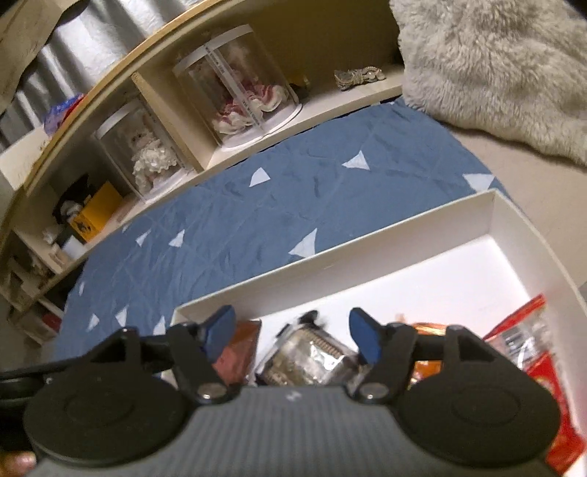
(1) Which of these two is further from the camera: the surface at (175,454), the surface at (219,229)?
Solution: I think the surface at (219,229).
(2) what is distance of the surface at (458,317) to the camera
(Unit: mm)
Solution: 178 mm or so.
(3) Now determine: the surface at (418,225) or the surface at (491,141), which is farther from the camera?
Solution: The surface at (491,141), I'd say.
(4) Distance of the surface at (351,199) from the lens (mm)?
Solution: Around 298 mm.
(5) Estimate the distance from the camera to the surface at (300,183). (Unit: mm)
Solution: Looks like 357 mm.
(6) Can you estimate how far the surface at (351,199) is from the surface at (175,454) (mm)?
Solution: Just about 292 mm.
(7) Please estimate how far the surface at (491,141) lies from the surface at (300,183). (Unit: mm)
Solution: Estimated: 281 mm.
